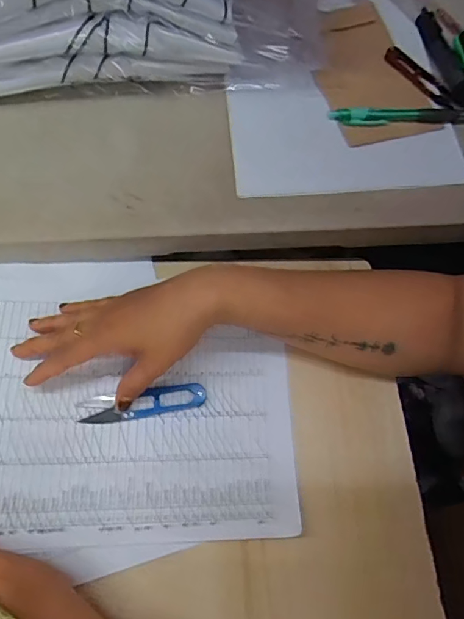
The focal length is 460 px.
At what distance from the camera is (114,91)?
1.506 feet

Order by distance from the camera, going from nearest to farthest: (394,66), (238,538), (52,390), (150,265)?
(238,538)
(52,390)
(150,265)
(394,66)

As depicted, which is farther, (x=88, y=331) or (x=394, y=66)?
(x=394, y=66)

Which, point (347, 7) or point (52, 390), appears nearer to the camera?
point (52, 390)

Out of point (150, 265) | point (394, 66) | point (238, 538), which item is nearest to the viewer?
point (238, 538)

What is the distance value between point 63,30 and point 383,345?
1.287 feet

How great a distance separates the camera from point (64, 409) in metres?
0.37

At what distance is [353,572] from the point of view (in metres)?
0.35

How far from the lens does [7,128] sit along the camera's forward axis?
0.44m

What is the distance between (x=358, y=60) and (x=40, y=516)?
52.1cm

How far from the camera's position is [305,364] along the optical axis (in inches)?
15.92

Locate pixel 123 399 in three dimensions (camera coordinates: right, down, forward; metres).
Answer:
(-0.087, 0.072, 0.367)

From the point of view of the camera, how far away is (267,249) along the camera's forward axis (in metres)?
0.43

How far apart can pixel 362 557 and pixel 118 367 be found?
0.793ft

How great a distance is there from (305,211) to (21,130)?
0.28m

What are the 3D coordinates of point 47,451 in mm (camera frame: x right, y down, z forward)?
(-145, 111, 362)

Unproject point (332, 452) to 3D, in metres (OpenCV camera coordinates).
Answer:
(0.083, 0.117, 0.378)

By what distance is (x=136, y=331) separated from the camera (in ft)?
1.11

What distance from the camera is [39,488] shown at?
1.149 ft

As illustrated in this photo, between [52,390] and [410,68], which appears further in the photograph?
[410,68]

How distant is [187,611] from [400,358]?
243 millimetres

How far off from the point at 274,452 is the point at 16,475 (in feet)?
0.65

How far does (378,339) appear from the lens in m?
0.36
